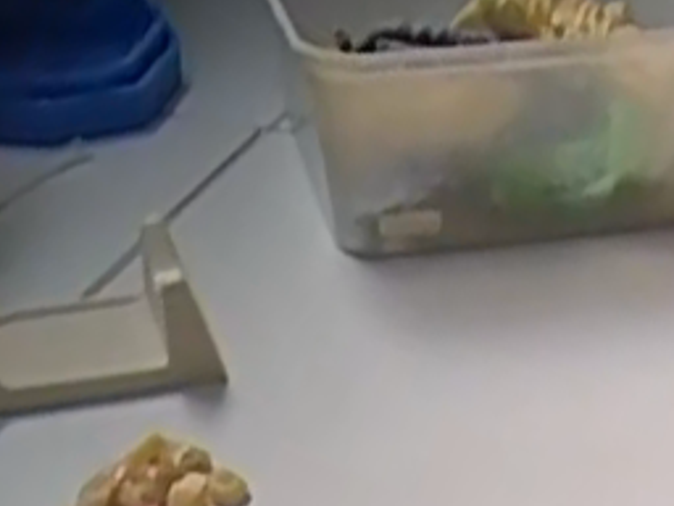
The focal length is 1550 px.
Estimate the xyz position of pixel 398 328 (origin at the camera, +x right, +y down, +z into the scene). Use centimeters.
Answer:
(2.0, 2.4, 49.4)

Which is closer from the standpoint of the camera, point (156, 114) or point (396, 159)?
point (396, 159)

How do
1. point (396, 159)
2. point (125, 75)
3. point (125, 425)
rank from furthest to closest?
point (125, 75) > point (396, 159) > point (125, 425)

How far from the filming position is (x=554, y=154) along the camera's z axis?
19.22 inches

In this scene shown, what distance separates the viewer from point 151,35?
61.1 centimetres

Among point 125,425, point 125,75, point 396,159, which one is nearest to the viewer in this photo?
point 125,425

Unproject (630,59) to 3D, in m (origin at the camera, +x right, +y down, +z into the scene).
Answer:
(0.095, -0.063, 0.495)

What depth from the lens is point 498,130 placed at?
1.568 feet

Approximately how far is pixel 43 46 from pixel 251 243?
0.413ft

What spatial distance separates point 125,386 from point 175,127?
0.199 metres

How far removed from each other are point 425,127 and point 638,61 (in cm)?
7.8

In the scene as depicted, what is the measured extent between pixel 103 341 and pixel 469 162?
0.124m

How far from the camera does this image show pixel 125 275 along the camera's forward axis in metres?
0.480

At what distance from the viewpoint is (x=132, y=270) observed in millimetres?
478

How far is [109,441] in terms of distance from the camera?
0.429 metres

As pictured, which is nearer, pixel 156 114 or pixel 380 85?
pixel 380 85

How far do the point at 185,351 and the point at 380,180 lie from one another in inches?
3.59

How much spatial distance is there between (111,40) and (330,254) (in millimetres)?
150

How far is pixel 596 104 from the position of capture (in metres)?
0.480

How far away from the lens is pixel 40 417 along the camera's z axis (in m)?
0.429

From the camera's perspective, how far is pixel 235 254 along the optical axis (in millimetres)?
530

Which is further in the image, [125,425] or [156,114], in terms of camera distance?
[156,114]

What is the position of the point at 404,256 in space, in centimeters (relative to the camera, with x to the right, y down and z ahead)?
(2.2, 0.1, 50.3)
